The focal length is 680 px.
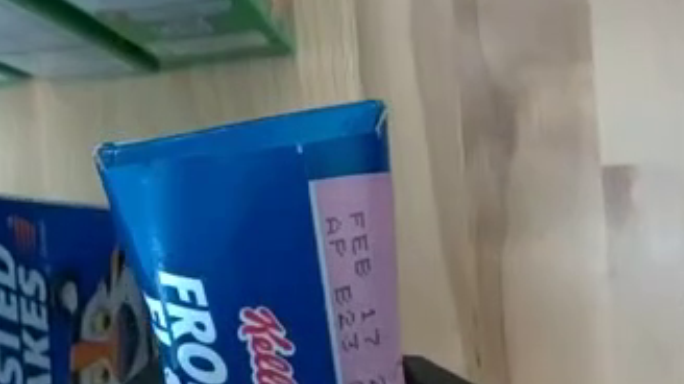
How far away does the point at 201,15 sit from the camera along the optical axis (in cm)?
17.9

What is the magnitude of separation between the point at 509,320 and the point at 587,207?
0.046 meters

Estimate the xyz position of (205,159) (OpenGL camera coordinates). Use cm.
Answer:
(-1.6, 0.4, -7.9)

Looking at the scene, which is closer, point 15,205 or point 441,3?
point 15,205

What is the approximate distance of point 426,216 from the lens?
0.255 metres

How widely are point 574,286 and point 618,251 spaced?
0.059ft

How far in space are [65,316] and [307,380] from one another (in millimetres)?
86

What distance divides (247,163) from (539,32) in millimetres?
198

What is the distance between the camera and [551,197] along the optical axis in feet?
0.816

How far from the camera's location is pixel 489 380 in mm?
247

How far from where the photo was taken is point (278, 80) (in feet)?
0.726

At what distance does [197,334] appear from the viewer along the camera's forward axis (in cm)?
8.0

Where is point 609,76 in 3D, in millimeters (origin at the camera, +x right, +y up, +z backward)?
(88, 38, -249)

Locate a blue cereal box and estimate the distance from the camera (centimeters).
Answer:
[267, 364], 7.9 centimeters

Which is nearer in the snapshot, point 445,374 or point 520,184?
point 445,374

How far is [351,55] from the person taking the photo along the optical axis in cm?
21.9

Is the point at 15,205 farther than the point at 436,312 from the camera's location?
No

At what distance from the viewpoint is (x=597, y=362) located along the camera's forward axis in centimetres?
24.2
